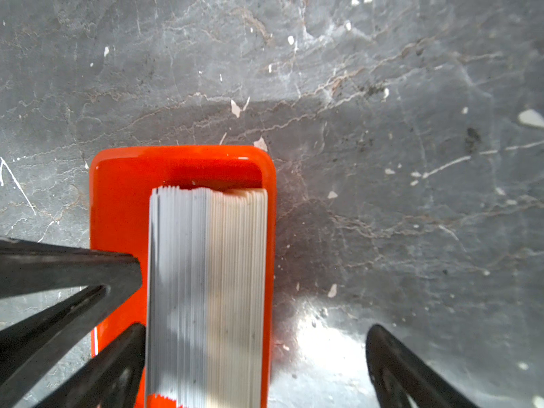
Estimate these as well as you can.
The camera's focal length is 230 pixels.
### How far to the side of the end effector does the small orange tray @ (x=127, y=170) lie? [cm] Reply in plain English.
The left/right gap between the gripper fingers and the small orange tray @ (x=127, y=170) measures 6.5 centimeters to the left.

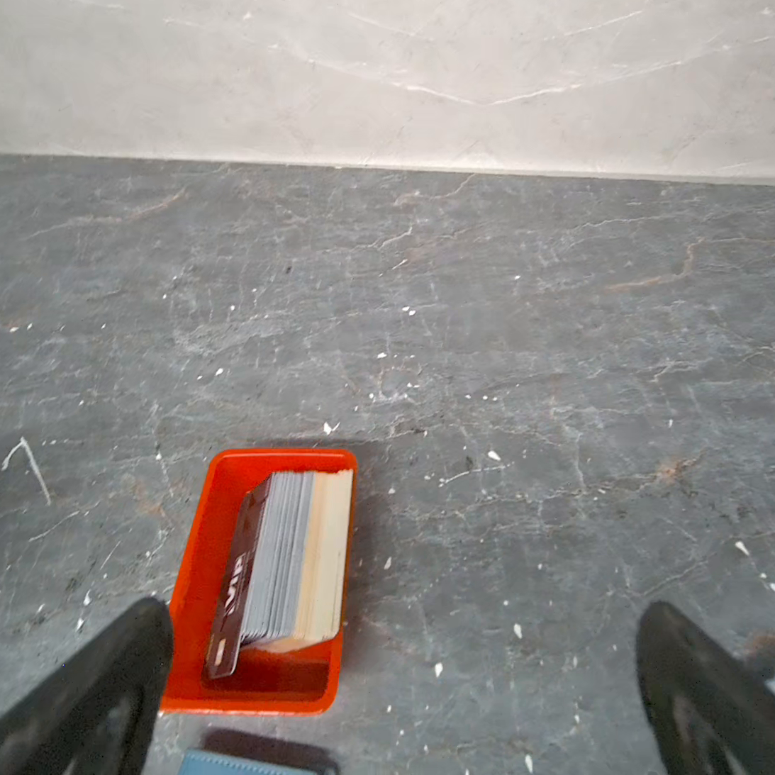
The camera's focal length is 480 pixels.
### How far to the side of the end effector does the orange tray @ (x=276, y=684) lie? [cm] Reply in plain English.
The left/right gap between the gripper fingers and the orange tray @ (x=276, y=684) measures 7.0 centimeters to the left.

